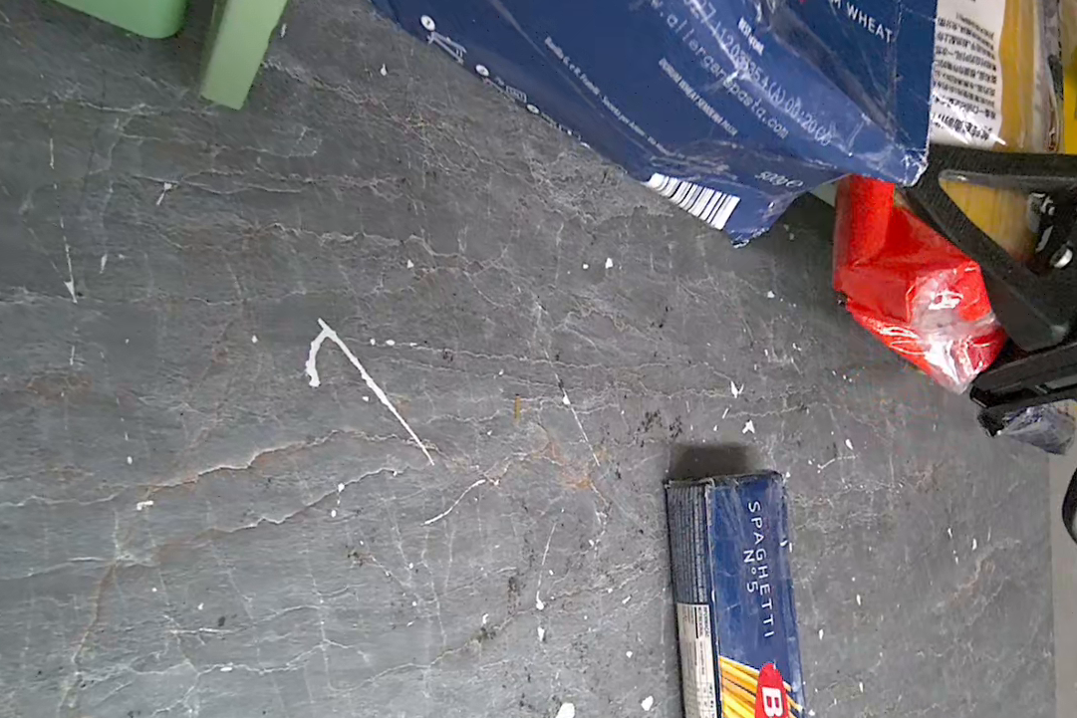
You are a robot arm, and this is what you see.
Swinging the camera to the left, is the red pack at (909, 284) lost from view earlier or later than the middle of the current shot? earlier
Say the red pack at (909, 284) is blown leftward. Does it drift toward the middle or the edge of the image? the middle
